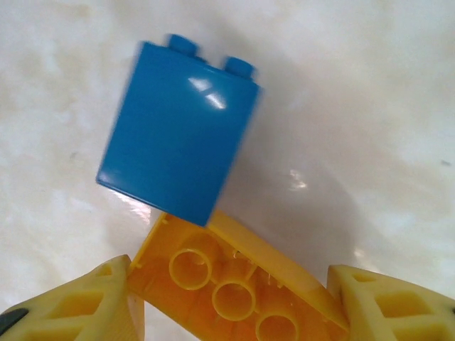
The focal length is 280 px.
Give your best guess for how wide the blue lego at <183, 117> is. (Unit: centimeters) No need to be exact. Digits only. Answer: 3
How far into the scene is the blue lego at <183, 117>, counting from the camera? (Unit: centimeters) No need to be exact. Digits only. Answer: 7
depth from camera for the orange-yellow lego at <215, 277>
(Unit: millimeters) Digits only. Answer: 81
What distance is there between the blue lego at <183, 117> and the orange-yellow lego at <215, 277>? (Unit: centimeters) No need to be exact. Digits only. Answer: 5
